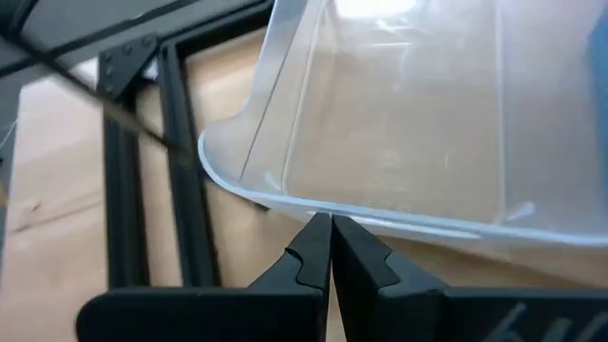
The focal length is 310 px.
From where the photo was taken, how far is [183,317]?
34 mm

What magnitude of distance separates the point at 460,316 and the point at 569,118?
242mm

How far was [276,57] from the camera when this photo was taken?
0.267 m

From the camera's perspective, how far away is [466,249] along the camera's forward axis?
0.193m

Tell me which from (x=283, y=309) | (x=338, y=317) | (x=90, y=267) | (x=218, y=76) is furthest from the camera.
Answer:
(x=218, y=76)

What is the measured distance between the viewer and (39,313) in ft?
0.760

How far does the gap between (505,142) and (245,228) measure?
193 mm

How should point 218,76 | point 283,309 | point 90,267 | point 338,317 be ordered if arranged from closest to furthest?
point 283,309, point 338,317, point 90,267, point 218,76

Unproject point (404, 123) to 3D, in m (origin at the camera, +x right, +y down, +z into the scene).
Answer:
(0.073, -0.037, 0.228)

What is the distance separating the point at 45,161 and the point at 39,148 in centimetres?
1.8

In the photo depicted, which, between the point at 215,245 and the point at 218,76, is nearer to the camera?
the point at 215,245

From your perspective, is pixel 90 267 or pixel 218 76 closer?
pixel 90 267

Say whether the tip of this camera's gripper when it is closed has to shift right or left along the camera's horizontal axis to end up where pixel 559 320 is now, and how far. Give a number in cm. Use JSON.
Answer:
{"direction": "right", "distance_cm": 2.0}

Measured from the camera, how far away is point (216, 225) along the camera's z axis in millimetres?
232

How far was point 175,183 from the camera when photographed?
9.49 inches

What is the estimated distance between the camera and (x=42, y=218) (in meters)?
0.262

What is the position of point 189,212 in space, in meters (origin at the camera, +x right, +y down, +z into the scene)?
(-0.088, 0.029, 0.231)

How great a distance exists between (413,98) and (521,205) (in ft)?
0.339

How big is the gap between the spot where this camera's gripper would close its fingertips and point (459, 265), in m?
0.126

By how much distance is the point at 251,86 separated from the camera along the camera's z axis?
0.863ft

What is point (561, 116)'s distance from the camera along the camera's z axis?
20.8cm

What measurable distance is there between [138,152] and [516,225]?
29.0cm

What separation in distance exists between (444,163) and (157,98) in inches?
9.65

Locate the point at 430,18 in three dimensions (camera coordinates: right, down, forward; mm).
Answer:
(104, -129, 254)

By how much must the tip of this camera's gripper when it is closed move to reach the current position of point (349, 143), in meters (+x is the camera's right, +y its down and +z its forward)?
(0.022, -0.041, 0.122)

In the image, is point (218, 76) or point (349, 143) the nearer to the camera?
point (349, 143)

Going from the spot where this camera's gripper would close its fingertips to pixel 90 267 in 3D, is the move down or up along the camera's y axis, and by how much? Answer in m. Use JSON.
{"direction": "down", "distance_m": 0.053}
